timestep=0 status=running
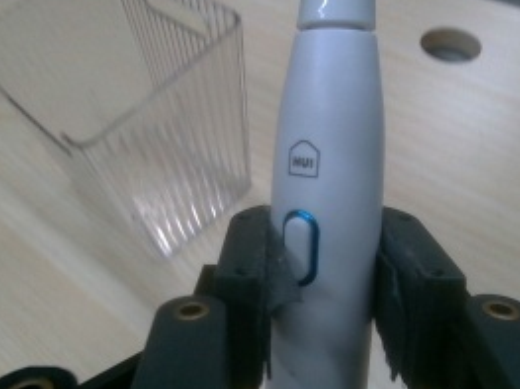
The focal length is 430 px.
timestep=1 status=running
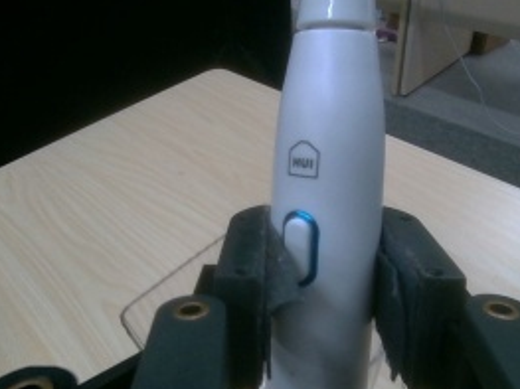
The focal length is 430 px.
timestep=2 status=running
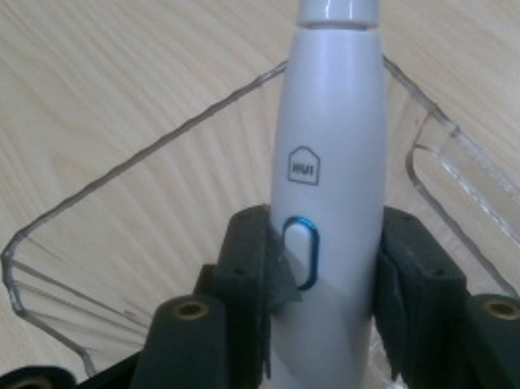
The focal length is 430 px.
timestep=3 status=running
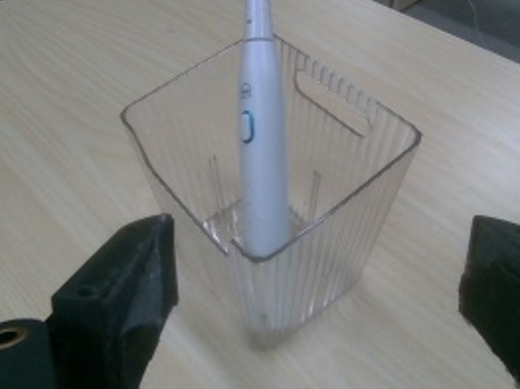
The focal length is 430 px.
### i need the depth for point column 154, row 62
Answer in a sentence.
The depth of point column 154, row 62 is 41.3 cm.

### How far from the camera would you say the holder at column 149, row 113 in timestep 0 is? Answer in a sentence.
The distance from the camera to the holder at column 149, row 113 in timestep 0 is 17.3 cm.

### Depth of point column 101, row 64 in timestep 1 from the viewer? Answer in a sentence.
In camera coordinates, point column 101, row 64 in timestep 1 has a depth of 73.4 cm.

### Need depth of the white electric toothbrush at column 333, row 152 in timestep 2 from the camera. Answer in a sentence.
Along the camera's viewing axis, the white electric toothbrush at column 333, row 152 in timestep 2 is 8.4 cm out.

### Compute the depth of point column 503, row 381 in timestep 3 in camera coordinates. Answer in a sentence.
Along the camera's viewing axis, point column 503, row 381 in timestep 3 is 22.2 cm out.

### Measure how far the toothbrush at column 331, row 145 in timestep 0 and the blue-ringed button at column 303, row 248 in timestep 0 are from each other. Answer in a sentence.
As the crow flies, the toothbrush at column 331, row 145 in timestep 0 to the blue-ringed button at column 303, row 248 in timestep 0 is 2.1 cm.

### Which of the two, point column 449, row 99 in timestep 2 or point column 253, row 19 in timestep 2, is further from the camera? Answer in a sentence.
For point column 449, row 99 in timestep 2 versus point column 253, row 19 in timestep 2, the deeper object is point column 253, row 19 in timestep 2.

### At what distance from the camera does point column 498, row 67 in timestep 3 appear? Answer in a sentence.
Looking through the camera, point column 498, row 67 in timestep 3 is about 40.3 cm away.

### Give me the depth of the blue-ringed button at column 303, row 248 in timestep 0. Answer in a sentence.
Relative to the camera, the blue-ringed button at column 303, row 248 in timestep 0 sits at a depth of 8.7 cm.

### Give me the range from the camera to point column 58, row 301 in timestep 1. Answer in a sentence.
Looking through the camera, point column 58, row 301 in timestep 1 is about 36.6 cm away.

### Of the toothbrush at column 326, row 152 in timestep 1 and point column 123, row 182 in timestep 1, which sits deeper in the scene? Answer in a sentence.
Of the toothbrush at column 326, row 152 in timestep 1 and point column 123, row 182 in timestep 1, the one with the larger depth is point column 123, row 182 in timestep 1.

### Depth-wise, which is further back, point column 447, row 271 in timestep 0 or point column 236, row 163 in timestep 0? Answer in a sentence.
Checking point column 447, row 271 in timestep 0 against point column 236, row 163 in timestep 0, the farther from the camera turns out to be point column 236, row 163 in timestep 0.

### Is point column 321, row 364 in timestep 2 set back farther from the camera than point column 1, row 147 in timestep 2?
nope

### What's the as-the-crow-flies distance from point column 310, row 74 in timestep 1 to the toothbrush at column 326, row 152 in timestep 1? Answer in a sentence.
The estimated distance from the toothbrush at column 326, row 152 in timestep 1 to point column 310, row 74 in timestep 1 is 1.6 cm.

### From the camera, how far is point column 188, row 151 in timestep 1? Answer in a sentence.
The camera sees point column 188, row 151 in timestep 1 at a depth of 51.2 cm.

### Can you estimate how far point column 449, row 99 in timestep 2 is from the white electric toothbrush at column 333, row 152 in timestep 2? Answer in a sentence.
The distance from the white electric toothbrush at column 333, row 152 in timestep 2 to point column 449, row 99 in timestep 2 is 17.1 cm.

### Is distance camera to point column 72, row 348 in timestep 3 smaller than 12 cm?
yep

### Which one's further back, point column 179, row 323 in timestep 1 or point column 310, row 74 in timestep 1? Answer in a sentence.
Depth comparison of point column 179, row 323 in timestep 1 and point column 310, row 74 in timestep 1: the farther is point column 310, row 74 in timestep 1.

